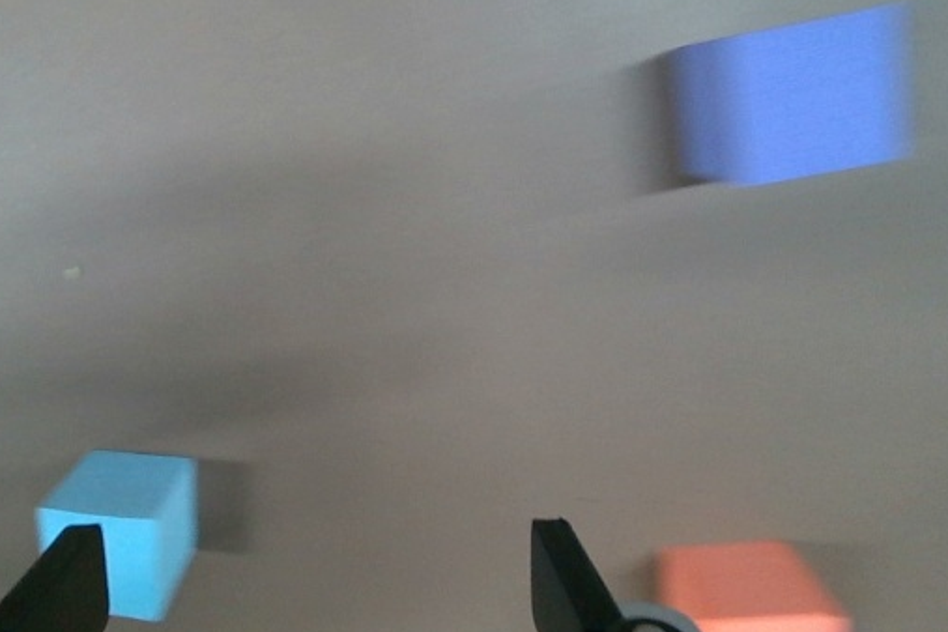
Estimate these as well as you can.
**If the frame were rotated by two half-turns, where would the purple block located at (793, 96) sit relative to the blue block located at (122, 531), right or left?**
right

**Tap the blue block located at (122, 531) on its left side, camera view. Does the blue block located at (122, 531) end up closer or farther, relative to the orange block located at (746, 599)?**
closer

**Which is nearer to bumping into the top border of the picture: the purple block located at (793, 96) or the blue block located at (122, 531)?**
the purple block

